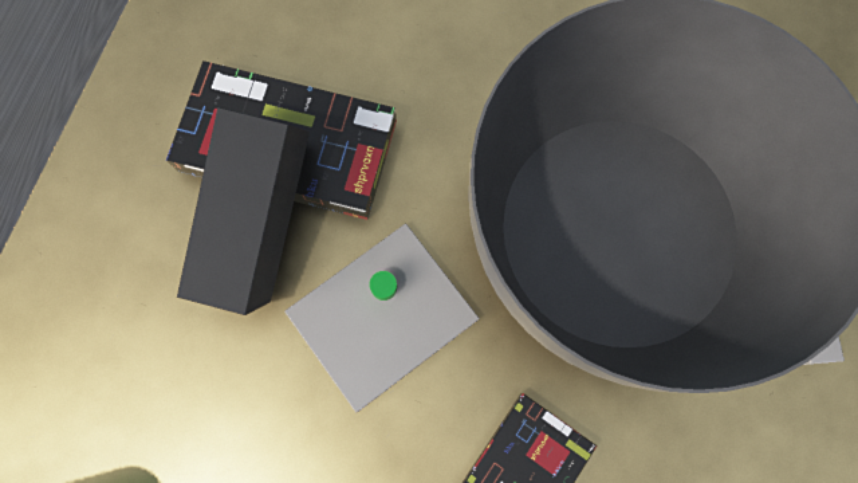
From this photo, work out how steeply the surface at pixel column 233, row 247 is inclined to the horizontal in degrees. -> around 18°
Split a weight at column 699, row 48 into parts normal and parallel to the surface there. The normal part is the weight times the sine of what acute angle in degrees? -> around 8°
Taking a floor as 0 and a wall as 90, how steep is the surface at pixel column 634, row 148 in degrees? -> around 0°
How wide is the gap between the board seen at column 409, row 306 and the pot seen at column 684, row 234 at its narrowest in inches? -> around 1.0 inches
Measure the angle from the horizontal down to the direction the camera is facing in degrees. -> around 77°
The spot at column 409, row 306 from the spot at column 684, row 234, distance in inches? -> around 7.3 inches
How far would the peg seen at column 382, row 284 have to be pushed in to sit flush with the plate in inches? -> around 0.5 inches
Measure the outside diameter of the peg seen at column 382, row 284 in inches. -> around 0.7 inches
